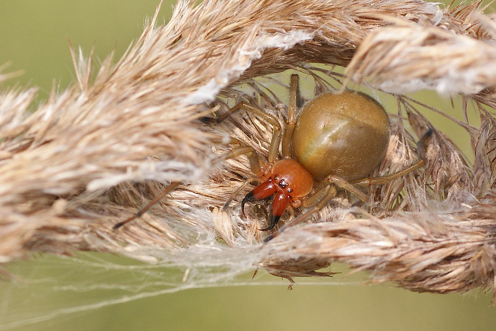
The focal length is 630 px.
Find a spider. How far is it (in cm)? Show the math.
Position in the image: (313, 153)
Opposite edges: (112, 228), (430, 131)
Size in the image = sqrt((430 - 112)^2 + (228 - 131)^2) = 332 px
Actual size ≈ 3.3 cm
Depth = focal length * actual size / size in the image = 630 * 3.3 / 332 = 6.3 cm
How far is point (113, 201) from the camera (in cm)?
5.3
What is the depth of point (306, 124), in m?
0.063
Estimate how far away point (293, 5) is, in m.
0.054
